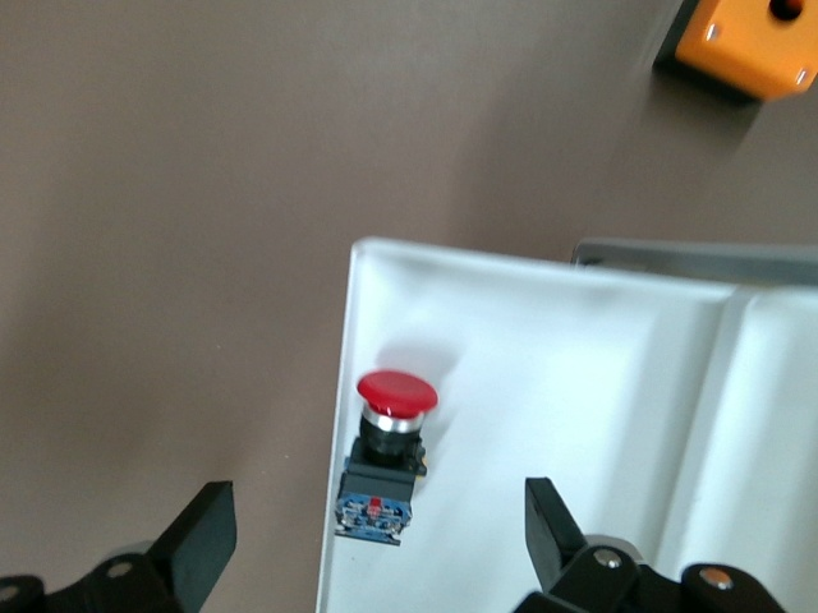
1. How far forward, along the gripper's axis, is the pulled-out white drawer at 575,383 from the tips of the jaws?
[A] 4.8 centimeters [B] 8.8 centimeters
[B] 8.8 centimeters
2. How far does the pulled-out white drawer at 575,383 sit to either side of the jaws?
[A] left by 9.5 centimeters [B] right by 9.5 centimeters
[B] right by 9.5 centimeters
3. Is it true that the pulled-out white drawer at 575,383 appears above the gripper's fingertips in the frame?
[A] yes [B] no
[A] yes
